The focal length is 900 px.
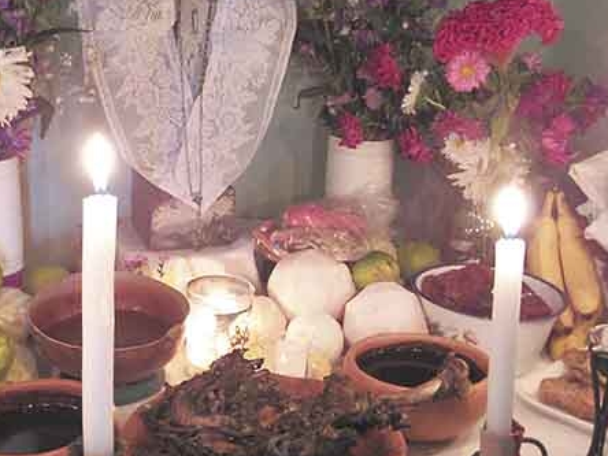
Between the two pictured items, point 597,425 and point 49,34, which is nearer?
point 597,425

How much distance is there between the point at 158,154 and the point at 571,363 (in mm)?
556

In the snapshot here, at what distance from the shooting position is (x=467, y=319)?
1044 millimetres

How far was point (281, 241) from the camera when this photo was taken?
3.84 ft

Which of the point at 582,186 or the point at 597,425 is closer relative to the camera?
the point at 597,425

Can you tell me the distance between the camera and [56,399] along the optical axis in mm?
825

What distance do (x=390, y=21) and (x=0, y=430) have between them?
77cm

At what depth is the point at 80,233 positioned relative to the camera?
4.13ft

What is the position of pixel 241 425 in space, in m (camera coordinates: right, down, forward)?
(-0.05, 0.16, 0.71)

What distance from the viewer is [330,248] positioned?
3.82ft

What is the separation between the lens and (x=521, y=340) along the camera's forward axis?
3.43 feet

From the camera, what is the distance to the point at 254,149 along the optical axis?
46.5 inches

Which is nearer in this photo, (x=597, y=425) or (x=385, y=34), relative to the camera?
(x=597, y=425)

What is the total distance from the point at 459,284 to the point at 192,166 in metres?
0.37

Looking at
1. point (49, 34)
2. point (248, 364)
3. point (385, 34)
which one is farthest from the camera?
point (385, 34)

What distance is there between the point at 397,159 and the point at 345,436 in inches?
31.4

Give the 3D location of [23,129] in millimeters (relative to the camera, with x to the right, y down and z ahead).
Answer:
(-334, -118, 1058)

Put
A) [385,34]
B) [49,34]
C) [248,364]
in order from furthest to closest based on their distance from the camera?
1. [385,34]
2. [49,34]
3. [248,364]

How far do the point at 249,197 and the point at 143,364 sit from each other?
0.51m

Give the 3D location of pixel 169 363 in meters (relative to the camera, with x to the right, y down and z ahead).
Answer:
(-0.15, 0.15, 1.01)

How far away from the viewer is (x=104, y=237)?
0.58 meters

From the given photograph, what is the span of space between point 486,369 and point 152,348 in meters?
0.34

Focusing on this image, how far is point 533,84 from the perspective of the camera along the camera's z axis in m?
1.21
